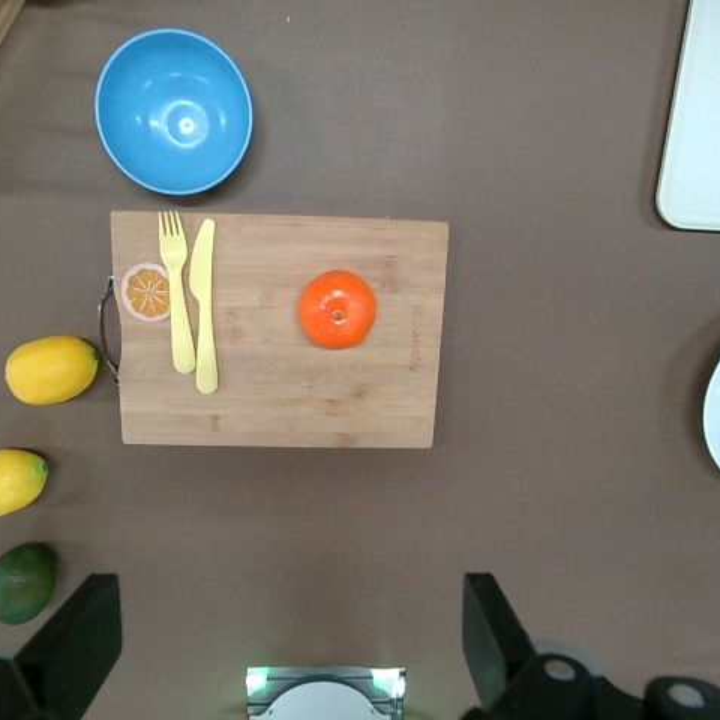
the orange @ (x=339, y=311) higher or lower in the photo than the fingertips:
higher
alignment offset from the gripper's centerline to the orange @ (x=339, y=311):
1in to the right; 3in up
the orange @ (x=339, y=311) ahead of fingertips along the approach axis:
15in
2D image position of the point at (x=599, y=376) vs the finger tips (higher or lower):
higher
